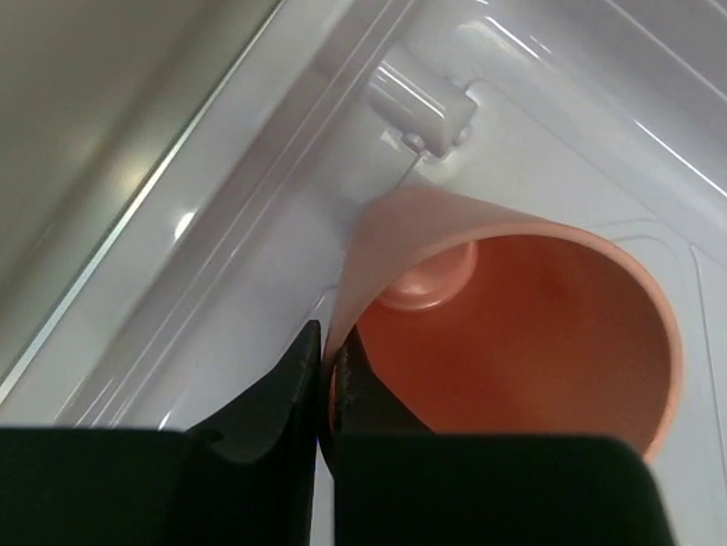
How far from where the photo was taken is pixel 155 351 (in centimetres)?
20.6

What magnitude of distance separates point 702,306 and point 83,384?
287mm

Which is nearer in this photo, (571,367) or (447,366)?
(571,367)

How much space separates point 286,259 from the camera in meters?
0.25

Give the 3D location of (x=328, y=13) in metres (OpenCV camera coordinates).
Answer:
(-0.009, -0.069, 0.144)

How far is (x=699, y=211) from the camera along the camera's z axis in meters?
0.28

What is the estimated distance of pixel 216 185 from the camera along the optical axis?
0.14m

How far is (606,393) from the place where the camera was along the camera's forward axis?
15.0 cm

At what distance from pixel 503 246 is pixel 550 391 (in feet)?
0.22

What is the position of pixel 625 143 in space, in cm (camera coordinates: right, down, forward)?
(12.9, -6.4, 27.0)

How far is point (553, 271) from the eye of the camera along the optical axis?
18.1 centimetres

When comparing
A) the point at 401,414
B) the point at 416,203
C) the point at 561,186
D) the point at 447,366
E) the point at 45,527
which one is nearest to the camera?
the point at 45,527

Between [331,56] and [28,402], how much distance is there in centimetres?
12.8

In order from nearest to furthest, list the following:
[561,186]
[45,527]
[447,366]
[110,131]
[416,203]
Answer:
1. [45,527]
2. [447,366]
3. [416,203]
4. [110,131]
5. [561,186]

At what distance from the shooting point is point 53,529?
30 mm

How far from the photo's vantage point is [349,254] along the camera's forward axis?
9.16 inches

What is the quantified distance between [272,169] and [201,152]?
0.05 m

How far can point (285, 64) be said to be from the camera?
144mm

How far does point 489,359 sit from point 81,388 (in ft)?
0.43

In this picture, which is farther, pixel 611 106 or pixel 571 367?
pixel 611 106

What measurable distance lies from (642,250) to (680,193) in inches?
1.35

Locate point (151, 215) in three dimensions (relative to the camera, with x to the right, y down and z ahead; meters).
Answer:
(-0.056, -0.015, 0.143)

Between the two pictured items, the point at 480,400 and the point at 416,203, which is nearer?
the point at 480,400
